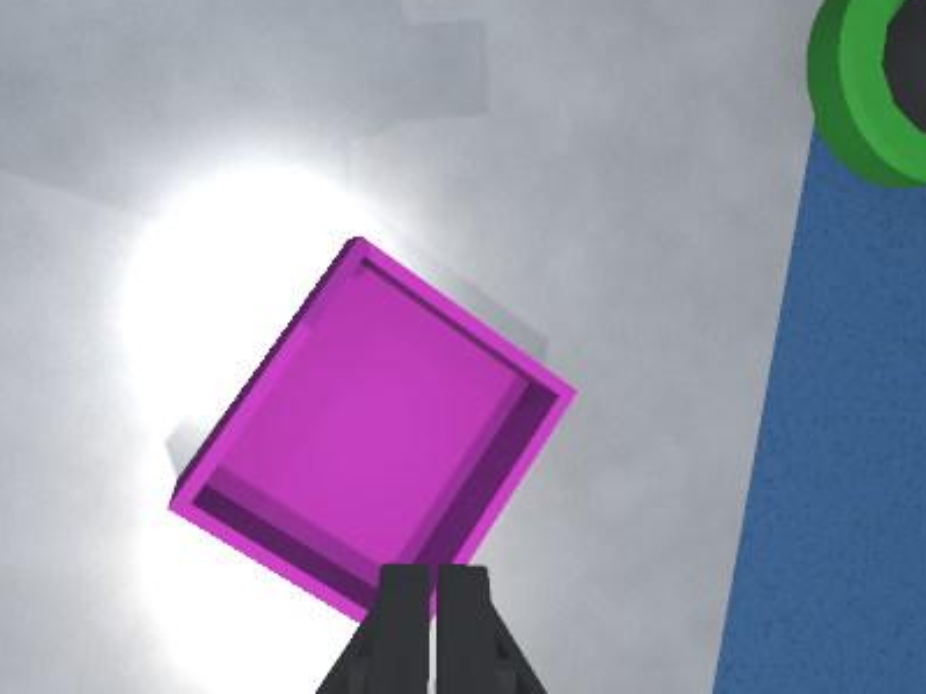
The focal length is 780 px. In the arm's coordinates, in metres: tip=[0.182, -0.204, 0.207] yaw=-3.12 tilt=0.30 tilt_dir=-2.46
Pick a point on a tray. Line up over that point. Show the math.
Tray: pixel (370, 435)
Where the gripper would land: (346, 441)
Gap right in the image ≈ 0.007 m
Gap up in the image ≈ 0.002 m
Image right, in the arm's axes = (cos(yaw), sin(yaw)) = (cos(-3.12), sin(-3.12)) = (-1.000, -0.022)
Image up, in the arm's axes = (-sin(yaw), cos(yaw)) = (0.022, -1.000)
Move = gap right × image right + gap up × image up = 0.007 × (-1.000, -0.022) + 0.002 × (0.022, -1.000) = (-0.007, -0.002) m
Goal = tip + move = (0.182, -0.204) + (-0.007, -0.002) = (0.175, -0.206) m
Length of the move = √((-0.007)² + (-0.002)²) = 0.007 m
Lined up before moving (within 0.02 m)? 0.007 < 0.02, so yes
